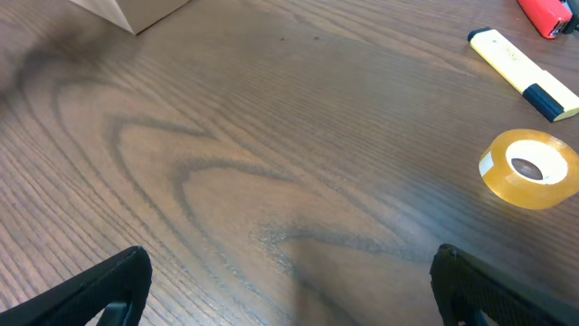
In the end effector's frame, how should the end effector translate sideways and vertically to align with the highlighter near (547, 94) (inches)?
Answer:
You'd move 8.2 inches to the right and 0.9 inches up.
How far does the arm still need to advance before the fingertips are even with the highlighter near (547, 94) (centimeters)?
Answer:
I'd say 16.3 centimeters.
